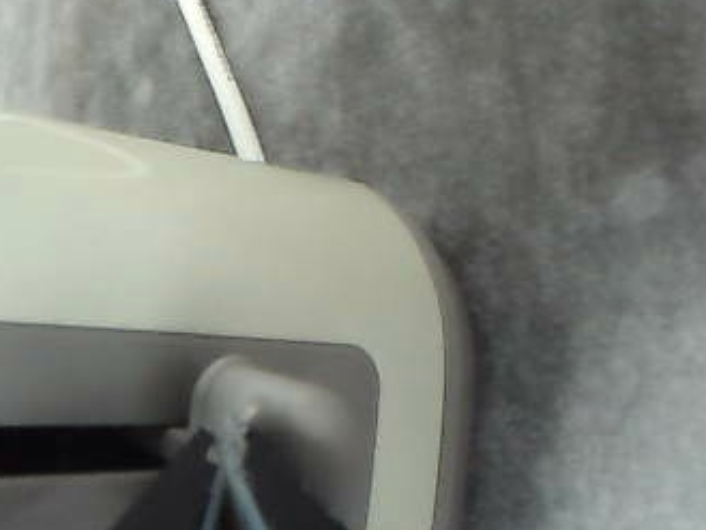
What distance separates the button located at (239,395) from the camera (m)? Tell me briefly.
Maybe 0.150 m.
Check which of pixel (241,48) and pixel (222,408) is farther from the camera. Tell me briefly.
Pixel (241,48) is deeper.
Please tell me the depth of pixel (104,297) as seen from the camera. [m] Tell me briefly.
Depth: 0.137 m.
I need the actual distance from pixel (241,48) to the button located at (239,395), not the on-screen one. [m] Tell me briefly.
My estimate is 0.164 m.
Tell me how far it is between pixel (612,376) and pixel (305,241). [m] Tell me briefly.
0.068 m or so.
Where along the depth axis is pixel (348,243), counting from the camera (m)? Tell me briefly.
0.183 m.
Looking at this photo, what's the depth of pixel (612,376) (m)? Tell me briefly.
The camera is 0.197 m from pixel (612,376).
